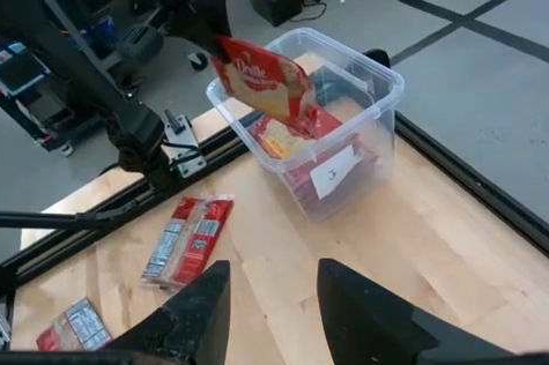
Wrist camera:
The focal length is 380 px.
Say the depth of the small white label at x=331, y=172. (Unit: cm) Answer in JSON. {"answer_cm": 45.8}
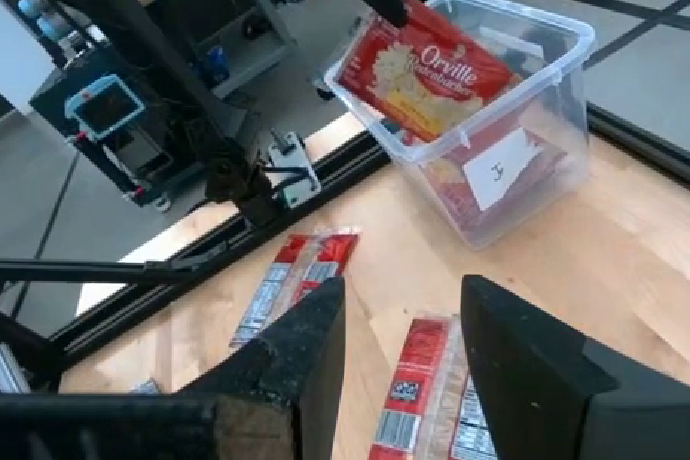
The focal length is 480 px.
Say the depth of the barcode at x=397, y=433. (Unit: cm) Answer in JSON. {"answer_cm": 36.6}
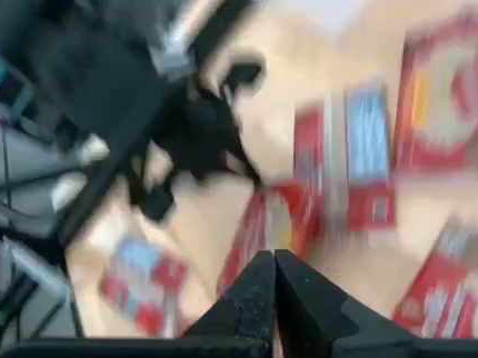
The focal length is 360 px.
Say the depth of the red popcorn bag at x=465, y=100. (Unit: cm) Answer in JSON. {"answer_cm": 31.5}
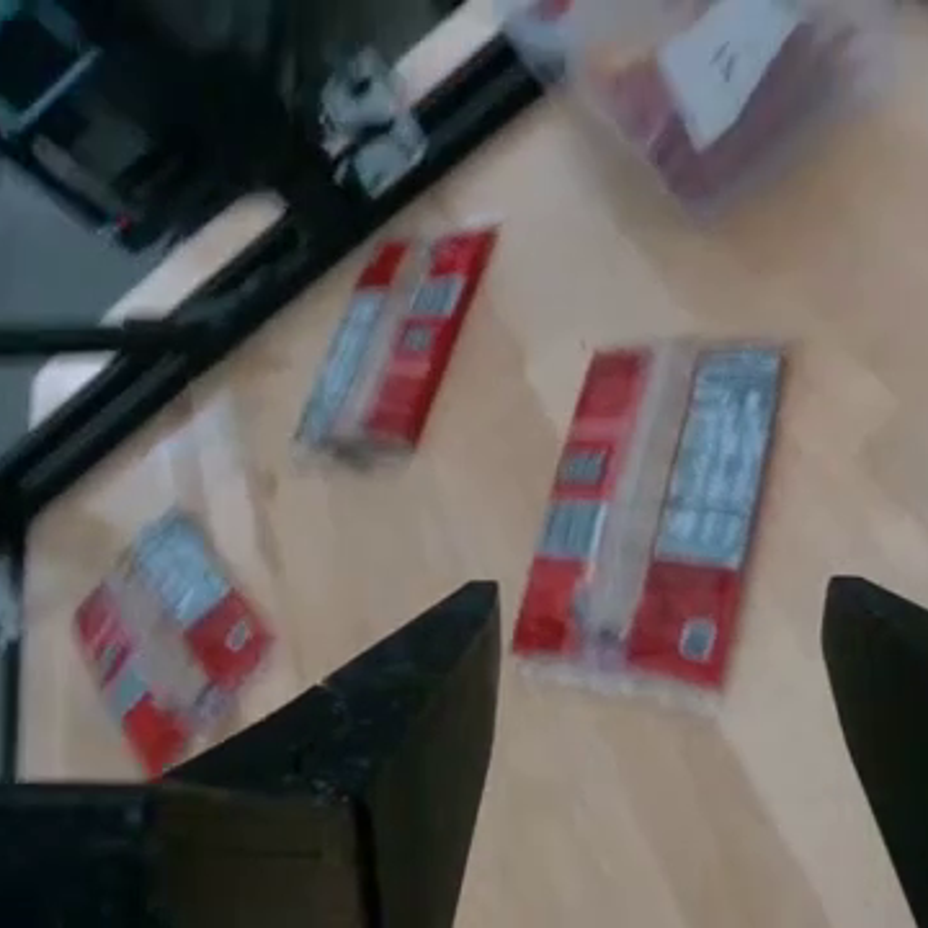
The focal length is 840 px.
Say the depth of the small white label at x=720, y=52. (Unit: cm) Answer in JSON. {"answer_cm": 37.1}
